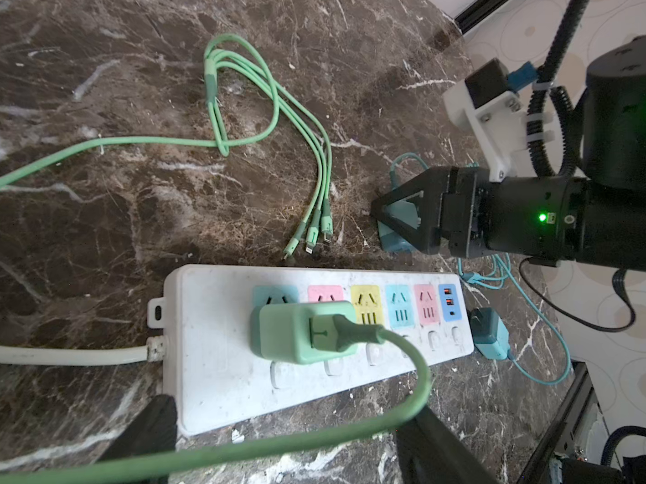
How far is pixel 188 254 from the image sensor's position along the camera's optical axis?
0.187 meters

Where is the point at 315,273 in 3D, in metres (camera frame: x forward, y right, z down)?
(0.214, -0.007, 0.021)

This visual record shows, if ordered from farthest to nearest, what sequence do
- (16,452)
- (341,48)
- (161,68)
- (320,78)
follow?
(341,48) > (320,78) > (161,68) > (16,452)

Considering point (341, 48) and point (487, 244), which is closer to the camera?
point (487, 244)

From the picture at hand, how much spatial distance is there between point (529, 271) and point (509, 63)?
42.9cm

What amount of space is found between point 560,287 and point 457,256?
588 millimetres

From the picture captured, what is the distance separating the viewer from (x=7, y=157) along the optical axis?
0.134m

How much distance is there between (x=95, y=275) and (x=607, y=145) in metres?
0.281

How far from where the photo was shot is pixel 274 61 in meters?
0.282

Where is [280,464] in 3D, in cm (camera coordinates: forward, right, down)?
(19.9, -2.9, 13.5)

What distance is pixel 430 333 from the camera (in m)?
0.289

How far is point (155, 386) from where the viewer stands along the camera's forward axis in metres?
0.158

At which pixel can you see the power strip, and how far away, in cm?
(217, 343), 15.7 cm

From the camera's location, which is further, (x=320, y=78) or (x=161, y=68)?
(x=320, y=78)

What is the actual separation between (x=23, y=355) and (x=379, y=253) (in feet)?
0.910

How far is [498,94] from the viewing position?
0.230 meters

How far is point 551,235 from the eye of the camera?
9.03 inches

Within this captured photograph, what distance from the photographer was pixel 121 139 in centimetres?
17.1
